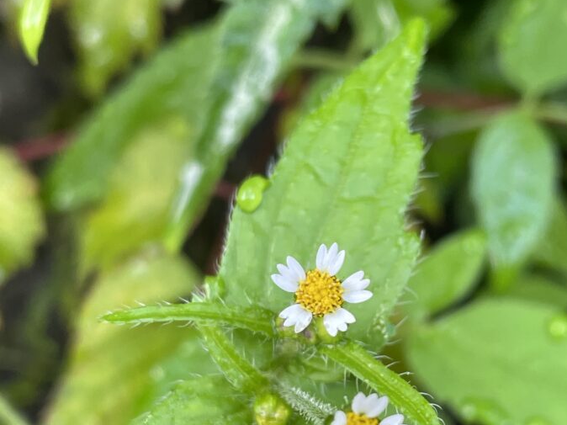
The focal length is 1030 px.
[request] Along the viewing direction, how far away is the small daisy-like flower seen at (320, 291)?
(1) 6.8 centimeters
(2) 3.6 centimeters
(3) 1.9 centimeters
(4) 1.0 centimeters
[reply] (1) 6.8 centimeters
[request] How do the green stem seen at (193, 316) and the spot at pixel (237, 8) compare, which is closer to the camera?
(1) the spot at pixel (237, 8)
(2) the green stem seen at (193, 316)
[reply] (2) the green stem seen at (193, 316)
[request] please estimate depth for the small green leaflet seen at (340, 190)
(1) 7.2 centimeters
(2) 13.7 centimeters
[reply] (1) 7.2 centimeters
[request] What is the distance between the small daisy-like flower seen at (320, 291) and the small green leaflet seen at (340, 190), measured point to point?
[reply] 0.8 centimeters
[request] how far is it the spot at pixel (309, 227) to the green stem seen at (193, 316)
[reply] 1.3 centimeters
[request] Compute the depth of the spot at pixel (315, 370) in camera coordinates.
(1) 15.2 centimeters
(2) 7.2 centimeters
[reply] (2) 7.2 centimeters
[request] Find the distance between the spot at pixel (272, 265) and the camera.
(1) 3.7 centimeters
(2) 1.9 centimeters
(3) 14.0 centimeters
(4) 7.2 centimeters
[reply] (4) 7.2 centimeters
